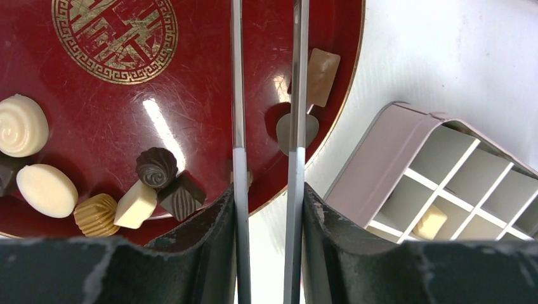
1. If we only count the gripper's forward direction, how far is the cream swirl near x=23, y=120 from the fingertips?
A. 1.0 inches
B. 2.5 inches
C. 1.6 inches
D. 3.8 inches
C.
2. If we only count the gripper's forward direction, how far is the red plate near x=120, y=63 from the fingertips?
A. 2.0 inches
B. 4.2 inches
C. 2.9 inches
C.
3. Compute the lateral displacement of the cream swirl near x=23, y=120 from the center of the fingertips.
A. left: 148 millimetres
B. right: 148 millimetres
A.
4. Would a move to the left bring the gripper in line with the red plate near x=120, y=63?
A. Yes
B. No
A.
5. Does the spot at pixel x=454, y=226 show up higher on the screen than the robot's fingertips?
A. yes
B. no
B.
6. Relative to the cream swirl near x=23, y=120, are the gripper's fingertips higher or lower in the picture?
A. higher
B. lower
B.
